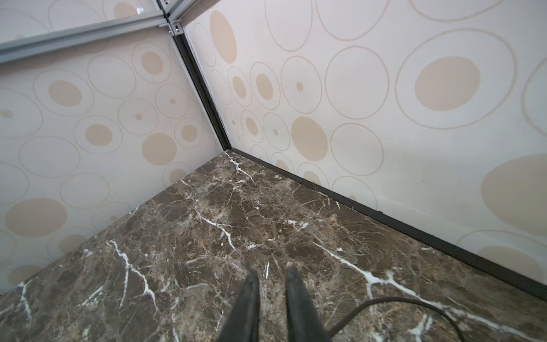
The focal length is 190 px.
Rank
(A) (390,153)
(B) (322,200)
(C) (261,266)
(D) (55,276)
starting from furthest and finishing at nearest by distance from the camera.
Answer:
(D) (55,276), (B) (322,200), (C) (261,266), (A) (390,153)

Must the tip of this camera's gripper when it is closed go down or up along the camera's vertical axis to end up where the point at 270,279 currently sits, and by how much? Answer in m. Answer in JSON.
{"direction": "down", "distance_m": 0.119}

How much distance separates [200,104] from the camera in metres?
0.707

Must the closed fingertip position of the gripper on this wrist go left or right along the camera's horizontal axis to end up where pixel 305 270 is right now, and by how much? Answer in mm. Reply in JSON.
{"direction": "right", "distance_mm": 54}

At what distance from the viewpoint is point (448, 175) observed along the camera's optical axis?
0.869ft

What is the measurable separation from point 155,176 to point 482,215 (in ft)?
2.654

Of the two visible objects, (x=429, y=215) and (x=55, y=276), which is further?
(x=55, y=276)

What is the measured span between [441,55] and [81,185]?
0.828 meters

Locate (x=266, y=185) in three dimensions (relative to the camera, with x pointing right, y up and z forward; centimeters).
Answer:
(-1.8, -4.3, 50.6)

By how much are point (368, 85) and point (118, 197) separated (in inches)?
29.48

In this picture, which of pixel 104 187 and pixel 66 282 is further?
pixel 104 187

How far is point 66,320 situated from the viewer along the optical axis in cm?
35.9

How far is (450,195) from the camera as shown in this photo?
0.904 ft

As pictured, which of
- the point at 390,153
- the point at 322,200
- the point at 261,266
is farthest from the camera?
the point at 322,200

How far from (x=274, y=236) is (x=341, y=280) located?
139mm

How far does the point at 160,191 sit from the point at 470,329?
79.7 cm

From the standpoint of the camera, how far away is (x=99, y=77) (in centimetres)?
51.8

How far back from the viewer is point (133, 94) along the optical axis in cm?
57.4

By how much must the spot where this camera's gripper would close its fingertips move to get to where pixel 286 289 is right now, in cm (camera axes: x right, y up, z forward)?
(0.7, 0.1, -1.1)

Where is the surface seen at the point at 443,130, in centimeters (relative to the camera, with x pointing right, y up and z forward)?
(21.7, 4.5, 24.4)

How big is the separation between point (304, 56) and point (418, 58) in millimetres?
172

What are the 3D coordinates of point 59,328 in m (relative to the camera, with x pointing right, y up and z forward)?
(-0.393, -0.273, 0.351)

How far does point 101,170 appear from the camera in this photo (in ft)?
1.877

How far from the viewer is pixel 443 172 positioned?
0.267 m

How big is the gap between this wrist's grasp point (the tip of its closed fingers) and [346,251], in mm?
264

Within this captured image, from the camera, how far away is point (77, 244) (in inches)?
22.87
